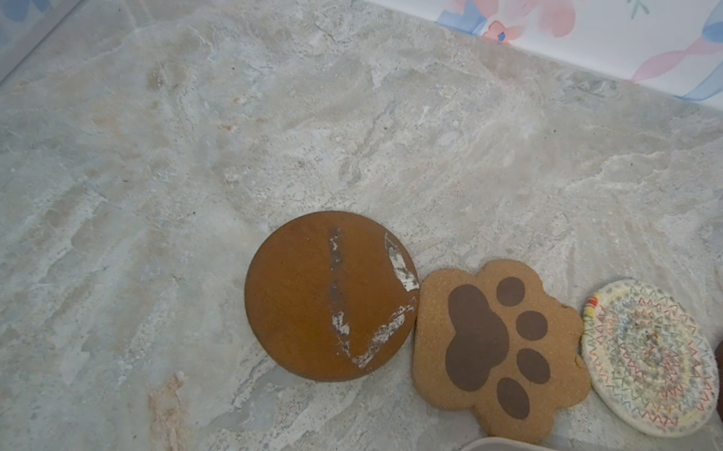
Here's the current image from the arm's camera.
In camera coordinates, the spot at pixel (85, 307) has a depth of 243 millimetres.
Looking at the spot at pixel (8, 226) and the spot at pixel (241, 100), the one further back is the spot at pixel (241, 100).
The spot at pixel (616, 105) appears at a camera distance of 375 millimetres.
In the real scene, the spot at pixel (241, 100) and the spot at pixel (85, 307) are separated by 180 millimetres, point to point.
From the lens, the spot at pixel (241, 445) is about 206 millimetres away.
Looking at the spot at pixel (371, 112) and the spot at pixel (85, 417), the one further back is the spot at pixel (371, 112).
The 3D distance between the spot at pixel (8, 226) and the spot at pixel (241, 445) comes to 196 millimetres.
The spot at pixel (616, 105) and the spot at pixel (371, 112) are 258 millimetres apart.
